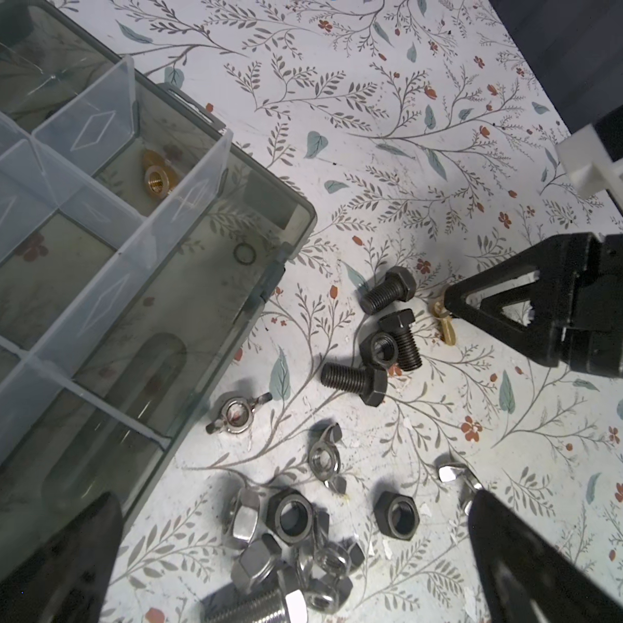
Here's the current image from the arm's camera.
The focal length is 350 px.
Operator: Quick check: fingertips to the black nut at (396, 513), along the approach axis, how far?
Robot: The axial distance from the jaws to the black nut at (396, 513) is 3.1 inches.
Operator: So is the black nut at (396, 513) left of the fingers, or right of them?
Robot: In this image, the black nut at (396, 513) sits on the gripper's right.
